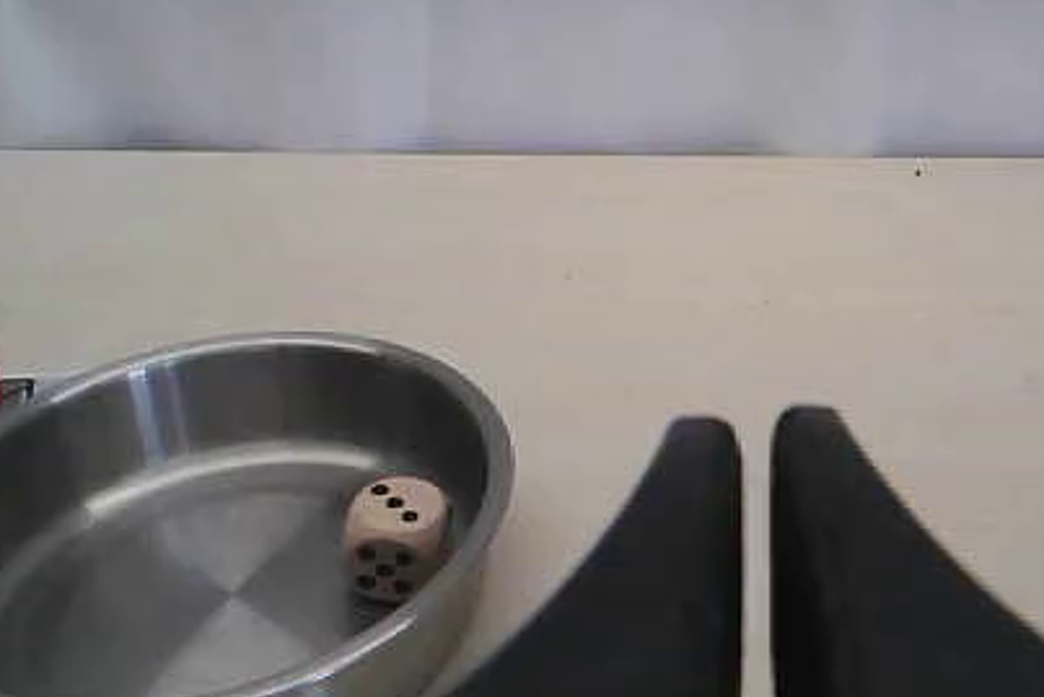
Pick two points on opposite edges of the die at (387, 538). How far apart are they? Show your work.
Actual span ≈ 2.9 cm
Opposite edges: (345, 538), (441, 538)
Apparent span = 441 - 345 = 96 px
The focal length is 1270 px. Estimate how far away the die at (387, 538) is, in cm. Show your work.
Distance from the camera = focal length × actual span / apparent span = 1270 × 2.9 / 96 = 38.4 cm
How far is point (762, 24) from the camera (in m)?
0.701
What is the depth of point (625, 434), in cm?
49.0
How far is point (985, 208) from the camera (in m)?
0.679
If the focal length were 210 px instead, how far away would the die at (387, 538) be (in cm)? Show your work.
Distance from the camera = focal length × actual span / apparent span = 210 × 2.9 / 96 = 6.3 cm
